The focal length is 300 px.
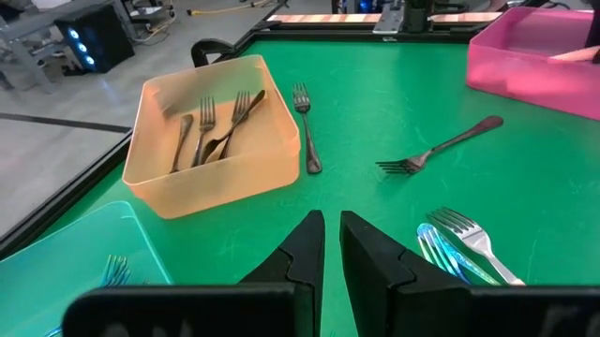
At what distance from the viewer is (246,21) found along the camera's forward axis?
136.22 inches

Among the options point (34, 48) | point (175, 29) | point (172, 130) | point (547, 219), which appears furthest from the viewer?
point (175, 29)

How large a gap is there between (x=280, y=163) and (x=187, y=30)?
3.788 meters

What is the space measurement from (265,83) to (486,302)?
49.2cm

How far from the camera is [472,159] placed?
354 mm

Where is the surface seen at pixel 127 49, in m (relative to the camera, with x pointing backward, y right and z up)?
(-3.099, -1.812, 1.262)

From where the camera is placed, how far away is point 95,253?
277mm

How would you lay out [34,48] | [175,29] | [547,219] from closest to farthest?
[547,219] < [34,48] < [175,29]

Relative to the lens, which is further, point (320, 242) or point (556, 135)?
point (556, 135)

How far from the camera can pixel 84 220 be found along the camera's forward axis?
263 millimetres

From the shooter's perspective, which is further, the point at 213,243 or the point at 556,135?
the point at 556,135

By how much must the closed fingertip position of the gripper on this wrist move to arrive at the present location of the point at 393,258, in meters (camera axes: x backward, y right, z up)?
(0.040, 0.011, -0.001)

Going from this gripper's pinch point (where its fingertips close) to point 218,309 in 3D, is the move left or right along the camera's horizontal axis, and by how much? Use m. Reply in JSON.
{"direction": "left", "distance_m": 0.020}

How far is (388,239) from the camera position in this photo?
0.267 feet

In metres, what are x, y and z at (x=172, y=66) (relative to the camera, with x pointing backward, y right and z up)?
(-2.760, -1.188, 0.957)

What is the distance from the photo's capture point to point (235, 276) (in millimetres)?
281

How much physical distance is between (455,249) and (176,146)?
1.226ft

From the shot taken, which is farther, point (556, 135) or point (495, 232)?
point (556, 135)

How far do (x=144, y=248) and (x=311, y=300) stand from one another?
29.5cm

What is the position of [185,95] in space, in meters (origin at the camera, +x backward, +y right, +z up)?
(-0.479, -0.186, 0.121)

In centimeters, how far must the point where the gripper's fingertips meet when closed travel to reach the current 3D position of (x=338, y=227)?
20.3

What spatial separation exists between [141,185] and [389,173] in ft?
0.864

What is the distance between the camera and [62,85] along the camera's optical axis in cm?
275.8

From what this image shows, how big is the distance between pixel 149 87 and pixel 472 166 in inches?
17.75

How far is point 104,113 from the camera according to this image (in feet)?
7.423

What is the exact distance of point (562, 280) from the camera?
0.244 m

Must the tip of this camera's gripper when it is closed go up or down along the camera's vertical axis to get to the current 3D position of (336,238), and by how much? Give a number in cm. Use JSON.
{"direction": "down", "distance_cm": 4.7}
